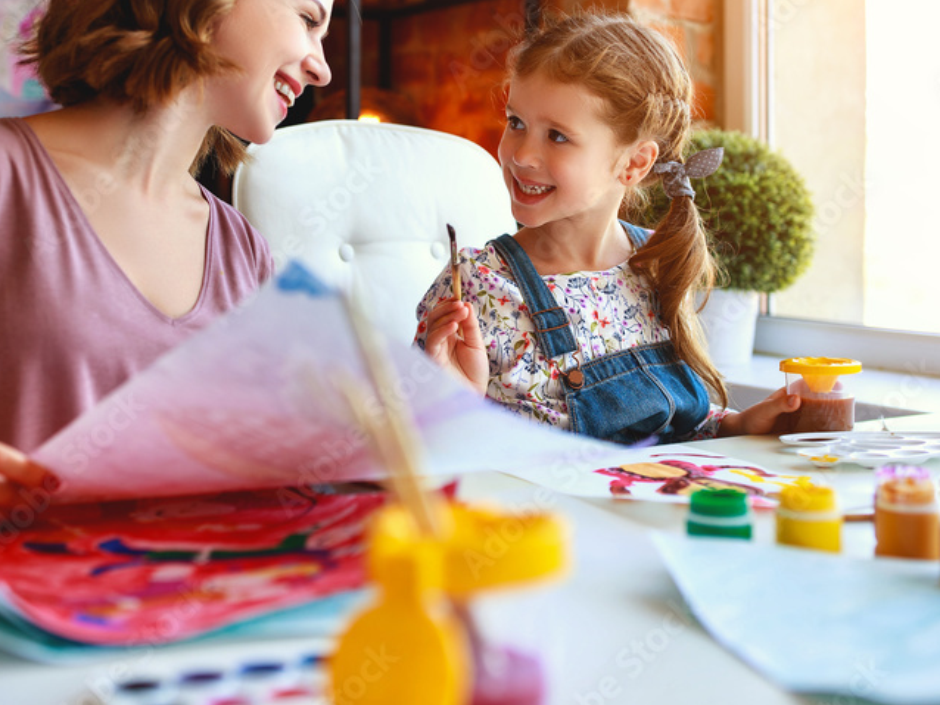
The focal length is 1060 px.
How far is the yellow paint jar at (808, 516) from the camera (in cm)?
64.1
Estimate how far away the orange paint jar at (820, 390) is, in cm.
111.5
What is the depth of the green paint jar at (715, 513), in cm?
66.0
